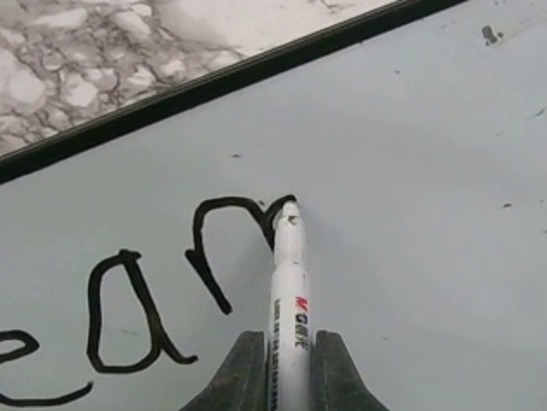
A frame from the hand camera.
the white marker at x=287, y=311 depth value (millimetres)	147
sensor-to-pixel x=466, y=63 distance (millimetres)	182
3D distance between pixel x=311, y=170 and pixel x=220, y=320 (millimetres)	52
